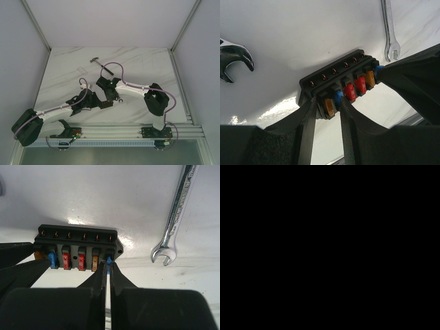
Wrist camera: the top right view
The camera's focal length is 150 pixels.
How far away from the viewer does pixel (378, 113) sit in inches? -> About 10.5 inches from the camera.
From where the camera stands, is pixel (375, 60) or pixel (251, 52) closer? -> Looks like pixel (251, 52).
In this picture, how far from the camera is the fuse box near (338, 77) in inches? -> 6.4 inches or so.
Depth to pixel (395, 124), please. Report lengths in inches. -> Roughly 12.3 inches from the viewpoint.
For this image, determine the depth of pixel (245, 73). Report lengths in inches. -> The camera is 5.1 inches from pixel (245, 73).
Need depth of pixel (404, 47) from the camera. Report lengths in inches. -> Somewhere near 10.4 inches.
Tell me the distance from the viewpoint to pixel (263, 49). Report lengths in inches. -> I'd estimate 5.3 inches.
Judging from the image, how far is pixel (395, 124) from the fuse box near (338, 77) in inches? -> Somewhere around 8.5 inches.
